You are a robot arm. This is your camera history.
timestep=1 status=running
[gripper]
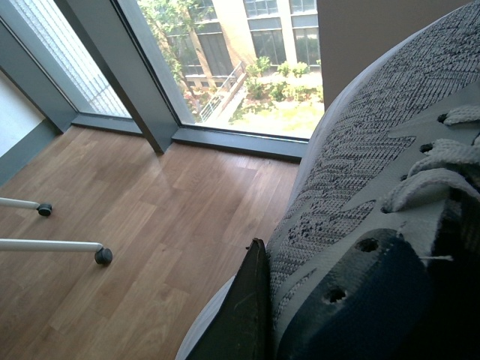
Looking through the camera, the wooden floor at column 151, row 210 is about 1.18 metres away.
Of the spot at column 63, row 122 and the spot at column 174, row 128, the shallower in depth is the spot at column 174, row 128.
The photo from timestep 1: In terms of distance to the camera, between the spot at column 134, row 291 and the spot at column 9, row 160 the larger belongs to the spot at column 9, row 160.
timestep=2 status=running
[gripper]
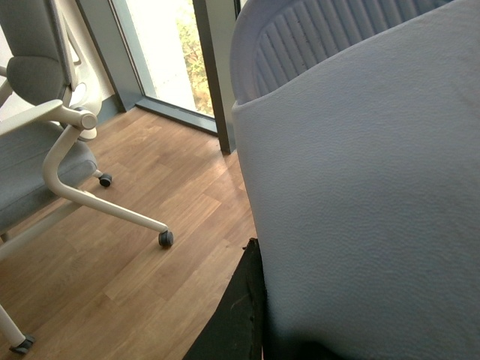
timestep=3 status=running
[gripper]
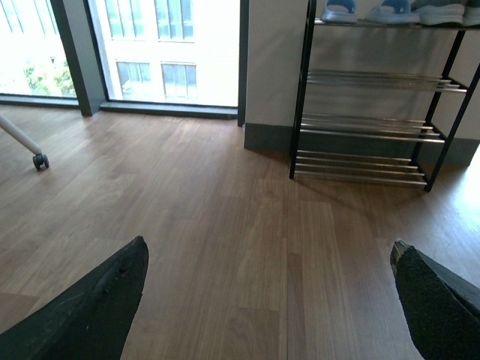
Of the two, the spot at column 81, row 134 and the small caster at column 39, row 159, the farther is the spot at column 81, row 134.
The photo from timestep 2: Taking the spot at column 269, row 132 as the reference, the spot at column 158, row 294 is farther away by 0.77 metres.
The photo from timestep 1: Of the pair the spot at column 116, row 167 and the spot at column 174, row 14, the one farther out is the spot at column 116, row 167.
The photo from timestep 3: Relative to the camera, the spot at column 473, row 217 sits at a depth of 0.93 metres.
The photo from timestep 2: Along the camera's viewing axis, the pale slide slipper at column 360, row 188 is 0.06 metres out.
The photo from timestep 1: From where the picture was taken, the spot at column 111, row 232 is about 1.15 metres away.
